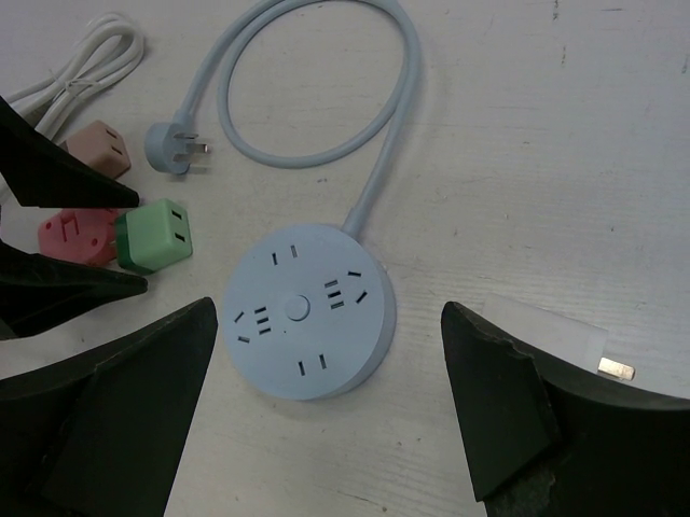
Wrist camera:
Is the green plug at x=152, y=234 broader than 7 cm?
no
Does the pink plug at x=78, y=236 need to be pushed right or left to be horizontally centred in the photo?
right
